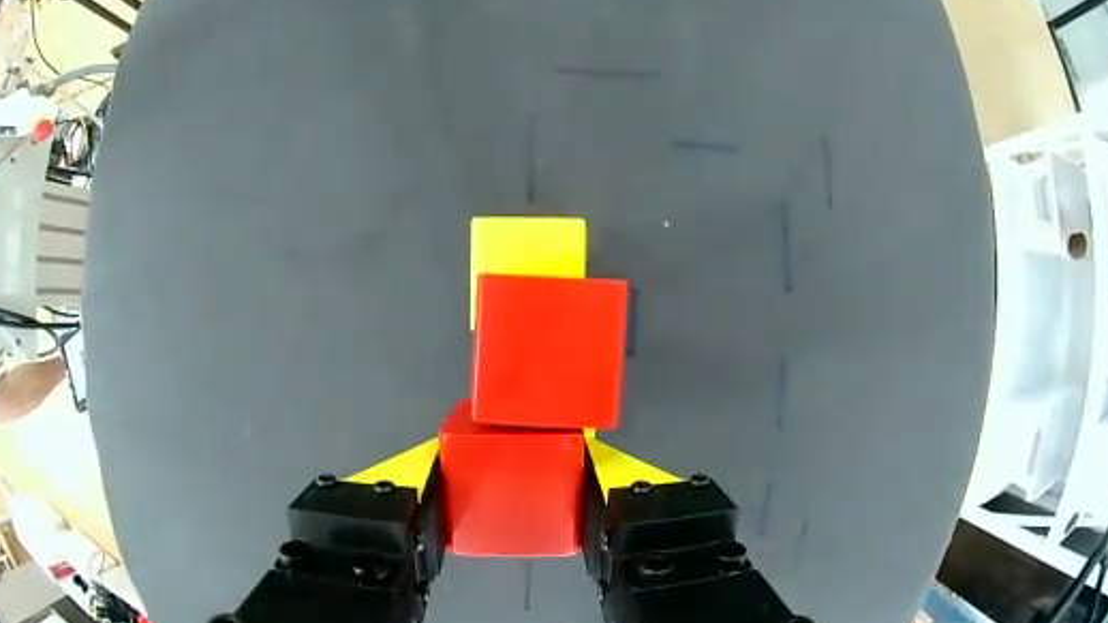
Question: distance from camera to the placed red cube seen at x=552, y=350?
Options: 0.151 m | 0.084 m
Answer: 0.084 m

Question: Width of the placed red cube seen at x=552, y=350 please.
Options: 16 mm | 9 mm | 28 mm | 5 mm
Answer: 28 mm

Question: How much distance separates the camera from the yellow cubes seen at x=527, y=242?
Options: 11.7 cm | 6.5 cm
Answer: 11.7 cm

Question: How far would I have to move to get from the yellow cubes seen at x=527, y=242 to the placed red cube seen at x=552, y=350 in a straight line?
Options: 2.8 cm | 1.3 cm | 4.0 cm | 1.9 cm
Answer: 4.0 cm

